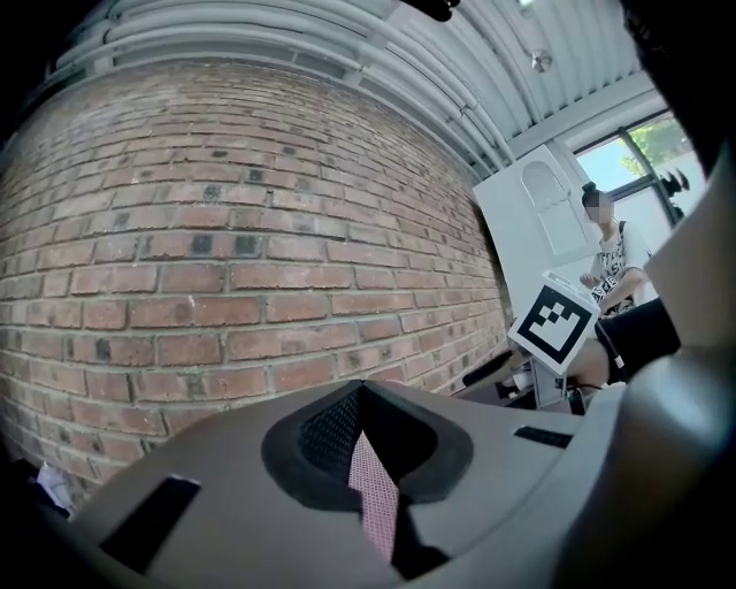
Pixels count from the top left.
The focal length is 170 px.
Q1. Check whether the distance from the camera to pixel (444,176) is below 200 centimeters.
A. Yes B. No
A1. A

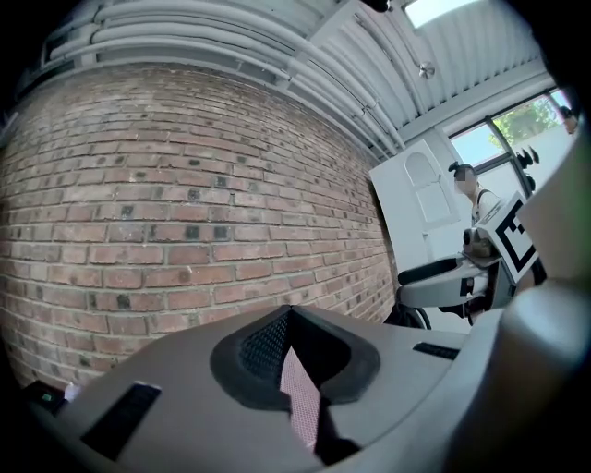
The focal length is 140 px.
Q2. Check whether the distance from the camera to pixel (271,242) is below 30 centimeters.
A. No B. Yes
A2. A

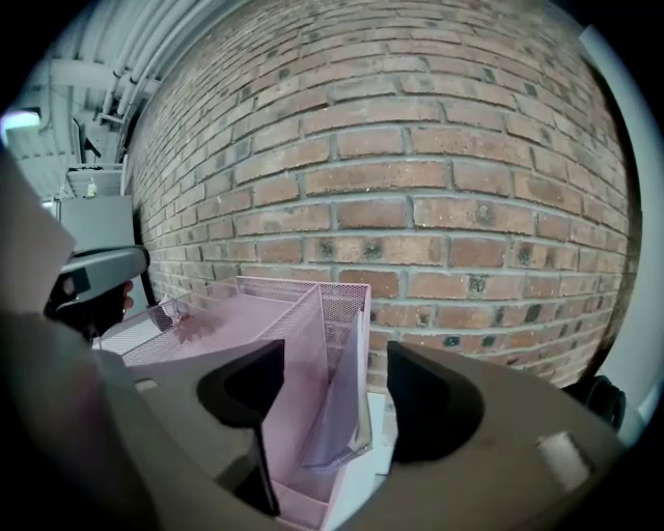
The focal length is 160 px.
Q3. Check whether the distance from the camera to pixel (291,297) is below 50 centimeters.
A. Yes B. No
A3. A

